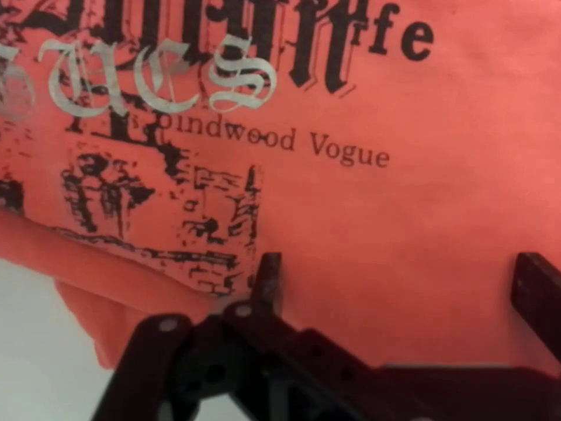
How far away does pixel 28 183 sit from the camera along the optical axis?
0.16 metres

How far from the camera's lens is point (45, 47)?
147 mm

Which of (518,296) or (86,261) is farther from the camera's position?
(86,261)

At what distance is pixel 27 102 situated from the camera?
0.501ft

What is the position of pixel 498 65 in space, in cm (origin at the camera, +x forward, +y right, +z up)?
(14.4, 7.6, 5.0)

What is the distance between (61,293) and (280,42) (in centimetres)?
14.7

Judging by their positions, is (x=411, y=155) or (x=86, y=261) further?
(x=86, y=261)

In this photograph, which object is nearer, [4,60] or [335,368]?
[335,368]

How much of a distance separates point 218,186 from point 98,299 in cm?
8.5

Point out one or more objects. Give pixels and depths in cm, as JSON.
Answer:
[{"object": "cloth", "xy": [433, 192], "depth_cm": 15.1}]

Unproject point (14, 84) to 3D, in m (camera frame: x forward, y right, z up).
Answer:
(0.151, -0.089, 0.042)

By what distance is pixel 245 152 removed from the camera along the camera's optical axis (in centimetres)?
15.7

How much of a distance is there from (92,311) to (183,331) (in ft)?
0.36

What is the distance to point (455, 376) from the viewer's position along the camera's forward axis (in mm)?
90

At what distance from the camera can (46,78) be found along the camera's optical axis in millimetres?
150

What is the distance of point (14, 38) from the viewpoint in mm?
147

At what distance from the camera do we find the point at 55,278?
18.2cm

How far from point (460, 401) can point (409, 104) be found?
101mm
